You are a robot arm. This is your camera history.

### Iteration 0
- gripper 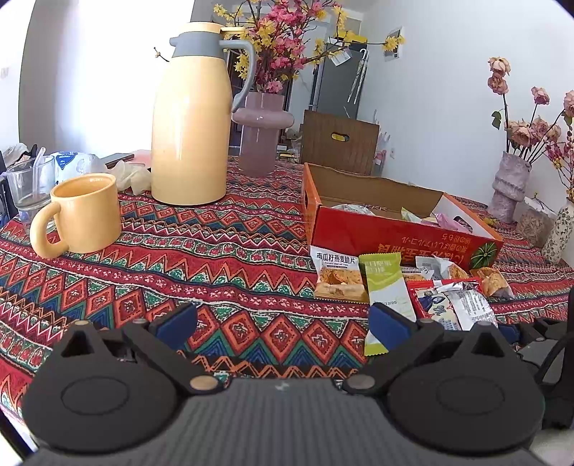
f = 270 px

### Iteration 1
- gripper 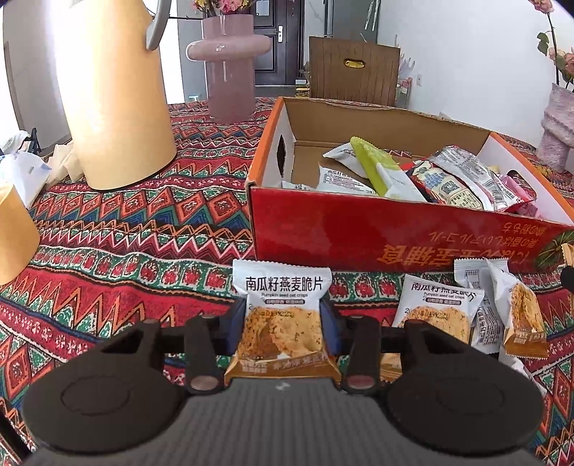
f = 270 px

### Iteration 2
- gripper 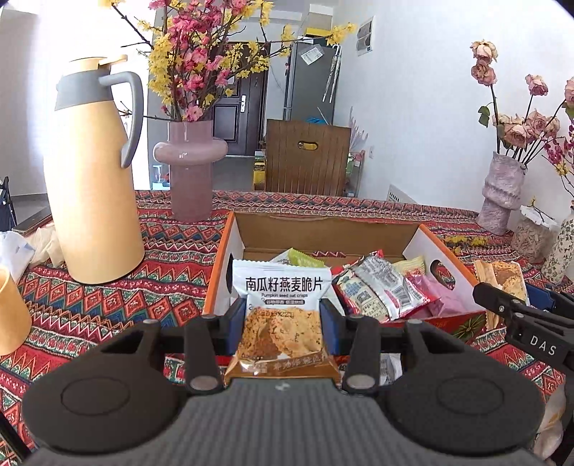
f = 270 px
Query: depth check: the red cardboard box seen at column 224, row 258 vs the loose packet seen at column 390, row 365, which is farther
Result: The red cardboard box is deeper.
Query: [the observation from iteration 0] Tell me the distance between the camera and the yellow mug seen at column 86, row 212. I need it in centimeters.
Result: Depth: 24.7 cm.
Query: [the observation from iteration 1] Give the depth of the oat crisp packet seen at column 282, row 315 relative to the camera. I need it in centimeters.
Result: 14.3 cm from the camera.
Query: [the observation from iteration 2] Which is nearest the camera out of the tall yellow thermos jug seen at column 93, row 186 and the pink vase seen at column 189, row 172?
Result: The tall yellow thermos jug is closest.
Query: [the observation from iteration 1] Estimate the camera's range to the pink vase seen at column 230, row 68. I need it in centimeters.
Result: Roughly 37.9 cm from the viewpoint.
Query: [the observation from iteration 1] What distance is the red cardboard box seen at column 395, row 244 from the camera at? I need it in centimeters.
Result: Roughly 16.7 cm from the viewpoint.
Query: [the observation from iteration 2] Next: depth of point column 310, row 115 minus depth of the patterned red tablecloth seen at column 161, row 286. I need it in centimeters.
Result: About 252.3 cm further away.
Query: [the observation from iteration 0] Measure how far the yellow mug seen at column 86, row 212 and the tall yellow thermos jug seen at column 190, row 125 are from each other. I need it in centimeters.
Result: Around 20.2 cm, point to point.
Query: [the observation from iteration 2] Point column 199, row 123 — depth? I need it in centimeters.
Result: That's 44.4 cm.
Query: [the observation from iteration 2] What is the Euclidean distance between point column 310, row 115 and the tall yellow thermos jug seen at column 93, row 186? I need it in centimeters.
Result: Around 298.2 cm.
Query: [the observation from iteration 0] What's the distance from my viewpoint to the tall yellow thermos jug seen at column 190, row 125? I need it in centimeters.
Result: Roughly 36.4 cm from the viewpoint.
